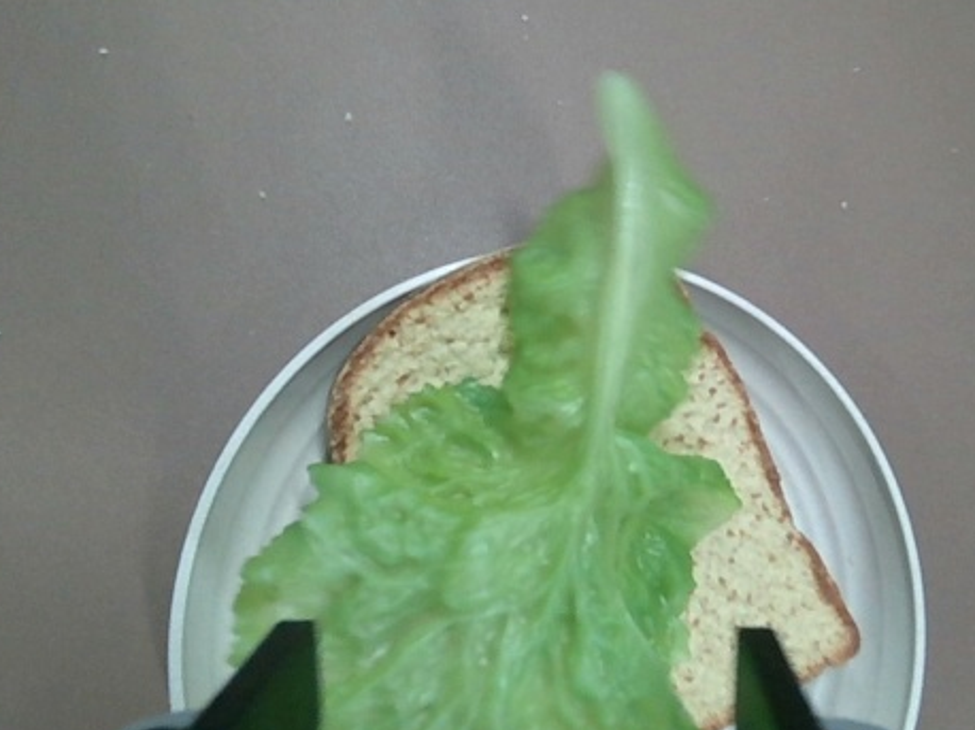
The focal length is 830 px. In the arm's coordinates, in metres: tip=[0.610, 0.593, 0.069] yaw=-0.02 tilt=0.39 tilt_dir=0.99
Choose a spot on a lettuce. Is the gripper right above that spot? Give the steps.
Lettuce: pixel (492, 579)
Where the gripper would land: (517, 641)
Gap right in the picture: about -0.005 m
Gap up in the picture: about 0.014 m
Picture right, in the arm's axes = (cos(yaw), sin(yaw)) = (cos(-0.02), sin(-0.02)) = (1.000, -0.020)
Picture up, in the arm's axes = (-sin(yaw), cos(yaw)) = (0.020, 1.000)
Move = gap right * picture right + gap up * picture up = -0.005 * (1.000, -0.020) + 0.014 * (0.020, 1.000) = (-0.005, 0.014) m
Target = tip + move = (0.610, 0.593) + (-0.005, 0.014) = (0.605, 0.607) m
Distance to move = sqrt((-0.005)^2 + 0.014^2) = 0.015 m
Lined up (within 0.02 m)? 0.015 < 0.02, so yes
